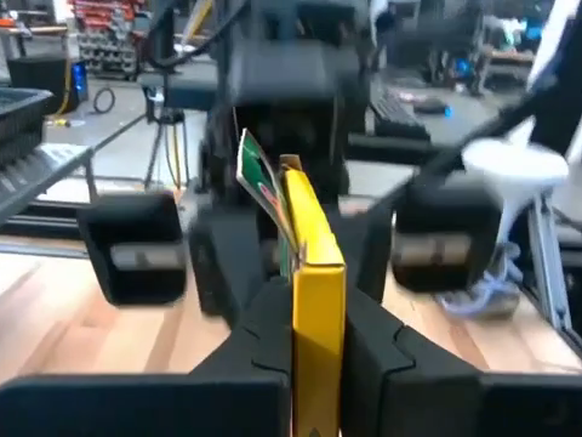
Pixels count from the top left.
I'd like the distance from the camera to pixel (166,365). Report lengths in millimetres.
around 327mm
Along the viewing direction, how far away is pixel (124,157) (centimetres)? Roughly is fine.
around 312cm
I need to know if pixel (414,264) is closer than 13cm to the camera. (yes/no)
no
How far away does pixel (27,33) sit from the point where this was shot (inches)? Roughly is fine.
around 149in
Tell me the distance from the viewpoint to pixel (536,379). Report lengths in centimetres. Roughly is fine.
around 4cm
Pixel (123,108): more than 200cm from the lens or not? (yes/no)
yes
